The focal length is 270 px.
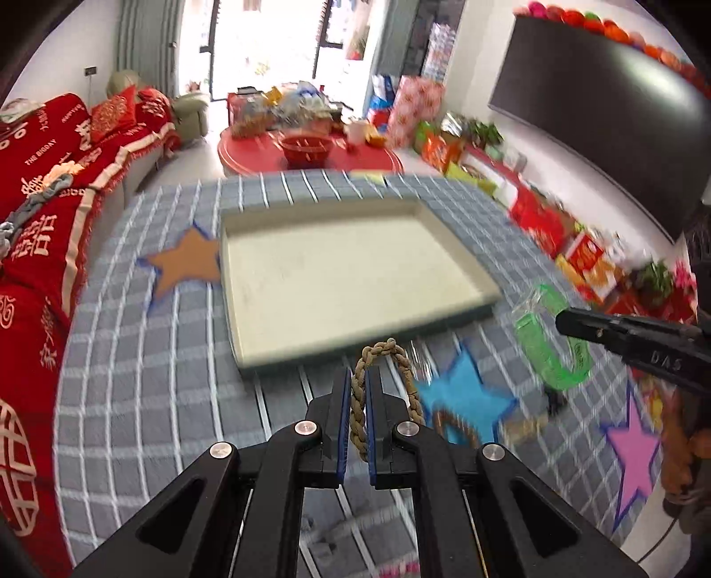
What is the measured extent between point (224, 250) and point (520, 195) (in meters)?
1.771

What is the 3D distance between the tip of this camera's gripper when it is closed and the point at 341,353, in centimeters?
10.1

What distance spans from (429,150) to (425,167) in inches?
8.51

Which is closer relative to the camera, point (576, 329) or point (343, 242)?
point (576, 329)

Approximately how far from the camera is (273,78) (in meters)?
3.090

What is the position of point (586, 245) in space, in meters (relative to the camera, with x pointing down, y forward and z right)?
(-0.307, 1.035, 1.179)

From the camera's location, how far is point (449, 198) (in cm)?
50.2

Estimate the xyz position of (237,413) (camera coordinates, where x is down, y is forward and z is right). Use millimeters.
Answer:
(87, 190, -96)

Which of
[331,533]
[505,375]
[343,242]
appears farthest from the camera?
[343,242]

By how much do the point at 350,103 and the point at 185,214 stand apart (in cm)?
406.9

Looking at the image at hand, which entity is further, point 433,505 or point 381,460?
point 381,460

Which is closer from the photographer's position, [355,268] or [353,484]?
[353,484]

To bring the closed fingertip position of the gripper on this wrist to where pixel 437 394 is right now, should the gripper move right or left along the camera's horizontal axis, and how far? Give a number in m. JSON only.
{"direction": "right", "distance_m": 0.072}

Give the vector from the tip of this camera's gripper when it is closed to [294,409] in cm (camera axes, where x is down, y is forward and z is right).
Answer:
(4.9, 7.2, -5.1)

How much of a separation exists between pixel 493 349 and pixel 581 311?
132 millimetres

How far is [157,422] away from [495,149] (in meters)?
2.566

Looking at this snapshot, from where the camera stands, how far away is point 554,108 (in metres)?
1.190

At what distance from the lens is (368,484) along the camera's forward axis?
0.566 ft

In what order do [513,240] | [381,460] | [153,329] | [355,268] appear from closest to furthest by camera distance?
[381,460] < [153,329] < [355,268] < [513,240]

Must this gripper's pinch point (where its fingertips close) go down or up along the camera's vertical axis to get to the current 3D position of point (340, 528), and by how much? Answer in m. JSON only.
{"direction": "down", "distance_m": 0.124}

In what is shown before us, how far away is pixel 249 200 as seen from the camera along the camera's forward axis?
38.4 centimetres

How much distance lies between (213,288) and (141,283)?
10.2 centimetres

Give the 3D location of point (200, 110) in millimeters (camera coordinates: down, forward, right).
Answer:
(-1605, 1568, -1316)

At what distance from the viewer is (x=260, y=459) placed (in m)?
0.063

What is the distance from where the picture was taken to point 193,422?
0.176 meters

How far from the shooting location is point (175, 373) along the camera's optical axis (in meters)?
0.198

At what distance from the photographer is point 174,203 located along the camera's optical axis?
1.174 ft
